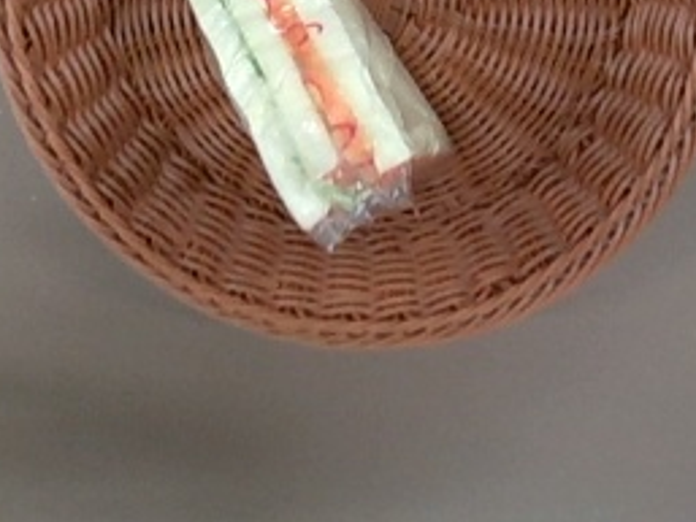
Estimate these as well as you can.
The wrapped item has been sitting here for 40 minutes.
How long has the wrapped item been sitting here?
It has been sitting here for 40 minutes.
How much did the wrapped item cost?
Can't tell from the photo.
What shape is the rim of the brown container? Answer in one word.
Round
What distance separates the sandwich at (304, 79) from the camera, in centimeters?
around 36.7 centimetres
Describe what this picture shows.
A sandwich in clear plastic wrap lies in a reddish-brown wicker basket on a plain grey surface.
